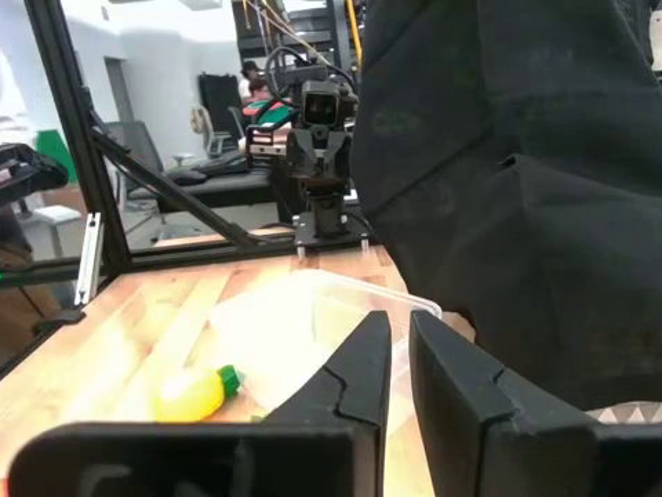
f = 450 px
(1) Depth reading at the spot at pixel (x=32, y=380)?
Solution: approx. 49.5 cm
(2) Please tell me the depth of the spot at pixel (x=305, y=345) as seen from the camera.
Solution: approx. 44.7 cm
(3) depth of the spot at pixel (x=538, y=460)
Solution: approx. 4.8 cm
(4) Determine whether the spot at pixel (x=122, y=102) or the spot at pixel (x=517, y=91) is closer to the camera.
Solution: the spot at pixel (x=517, y=91)
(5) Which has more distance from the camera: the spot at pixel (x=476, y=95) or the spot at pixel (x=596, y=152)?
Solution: the spot at pixel (x=476, y=95)
